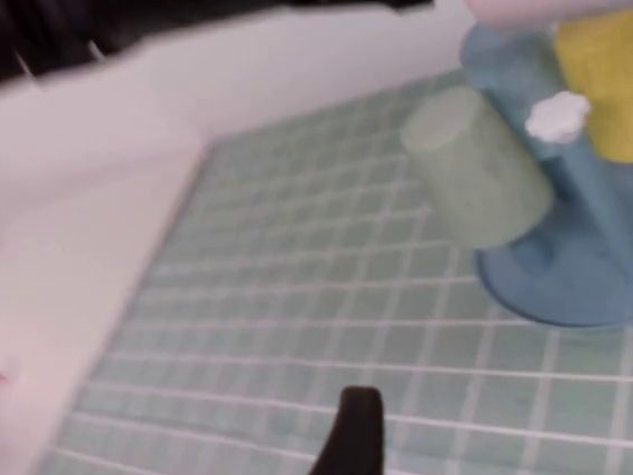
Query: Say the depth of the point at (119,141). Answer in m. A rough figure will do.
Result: 0.94
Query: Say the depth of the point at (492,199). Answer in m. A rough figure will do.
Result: 0.39
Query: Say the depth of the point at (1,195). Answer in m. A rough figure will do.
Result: 1.12
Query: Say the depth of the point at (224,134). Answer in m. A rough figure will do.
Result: 0.88
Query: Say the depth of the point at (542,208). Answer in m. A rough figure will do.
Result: 0.40
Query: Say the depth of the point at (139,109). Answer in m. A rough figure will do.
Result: 0.88
